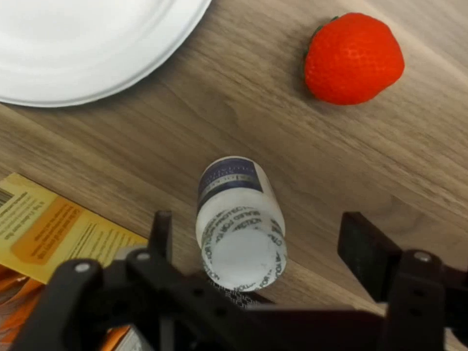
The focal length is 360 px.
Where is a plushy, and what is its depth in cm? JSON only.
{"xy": [353, 60], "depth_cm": 16.9}
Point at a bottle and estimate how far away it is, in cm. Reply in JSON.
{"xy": [242, 224], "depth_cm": 16.2}
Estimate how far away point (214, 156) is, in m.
0.236
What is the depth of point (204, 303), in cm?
8.8
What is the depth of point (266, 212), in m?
0.168
